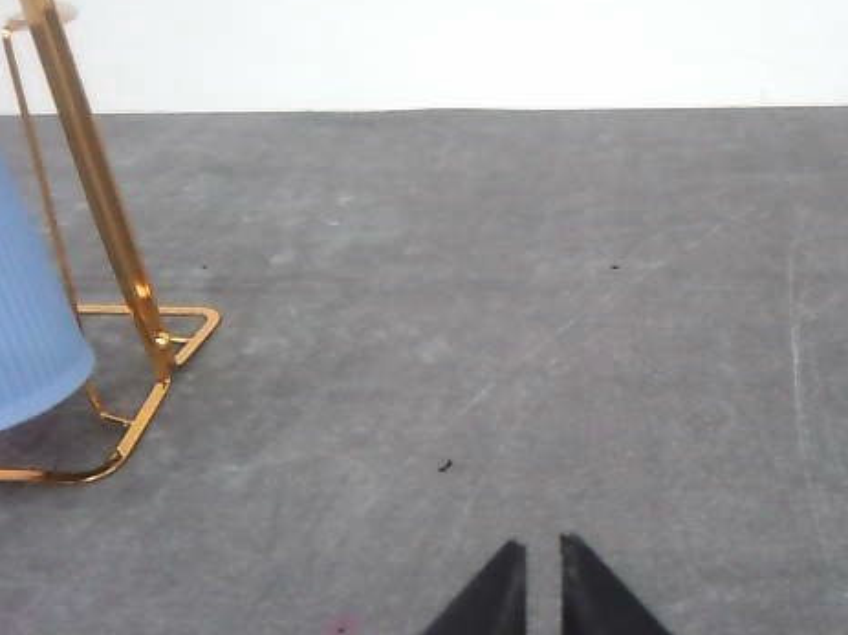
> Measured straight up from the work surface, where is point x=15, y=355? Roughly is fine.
6 cm.
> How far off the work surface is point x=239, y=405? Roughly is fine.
0 cm.
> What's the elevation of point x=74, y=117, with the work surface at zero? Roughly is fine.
12 cm.
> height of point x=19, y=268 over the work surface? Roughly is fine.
8 cm.
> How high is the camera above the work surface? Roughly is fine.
21 cm.
